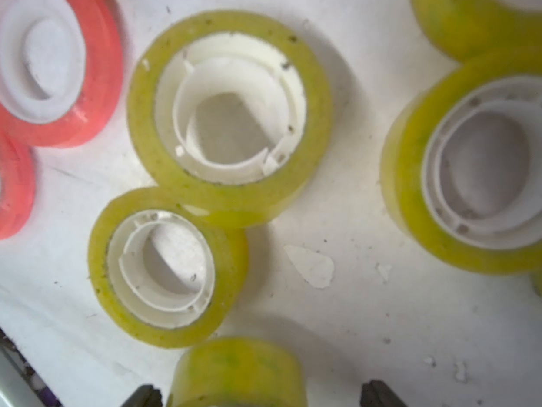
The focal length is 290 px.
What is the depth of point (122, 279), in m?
0.098
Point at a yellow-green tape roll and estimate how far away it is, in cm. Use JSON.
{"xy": [230, 105], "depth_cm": 9.4}
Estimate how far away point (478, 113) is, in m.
0.080
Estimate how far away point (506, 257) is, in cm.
7.0
